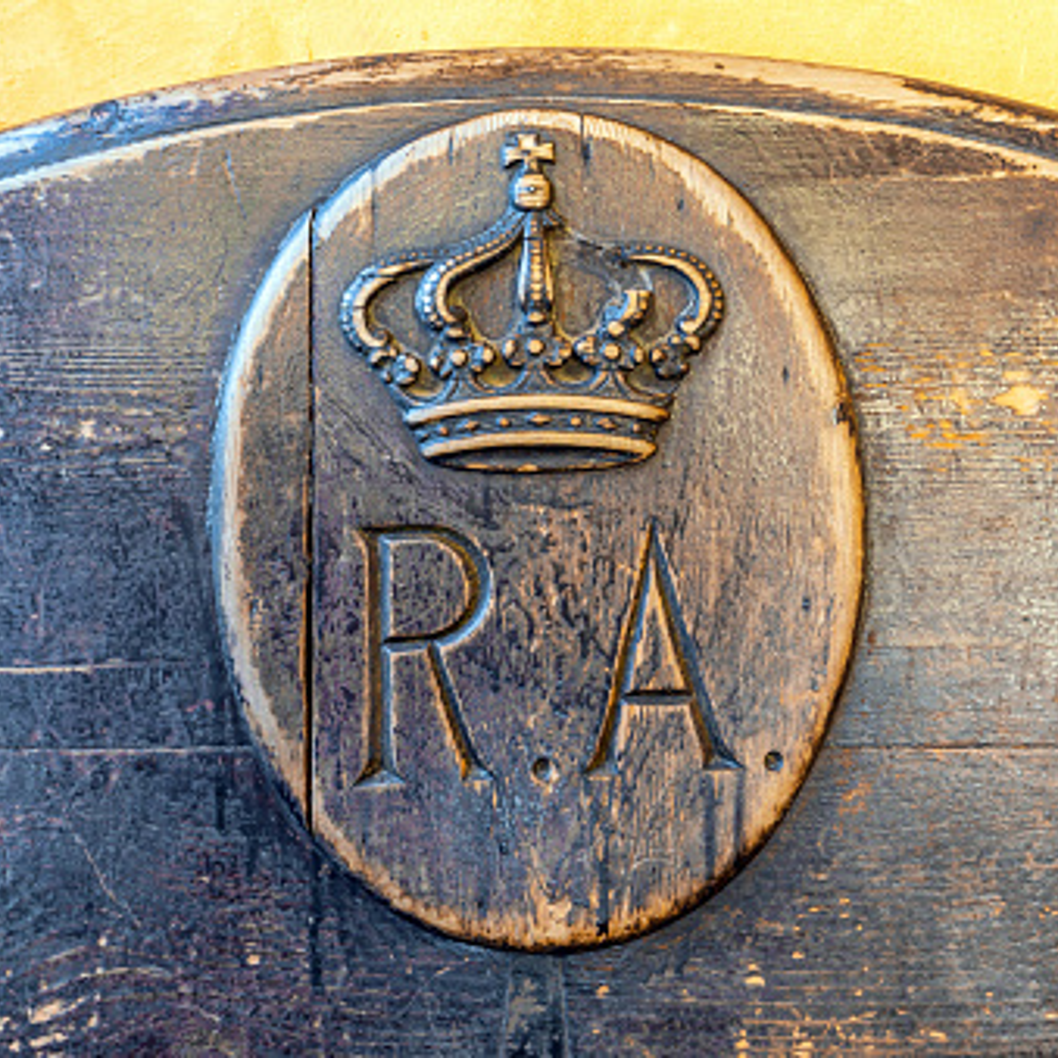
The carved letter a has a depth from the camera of sixteen inches.
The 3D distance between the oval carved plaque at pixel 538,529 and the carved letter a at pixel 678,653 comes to three inches.
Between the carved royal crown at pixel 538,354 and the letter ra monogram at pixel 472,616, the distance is four inches.
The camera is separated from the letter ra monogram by sixteen inches.
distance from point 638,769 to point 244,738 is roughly six inches
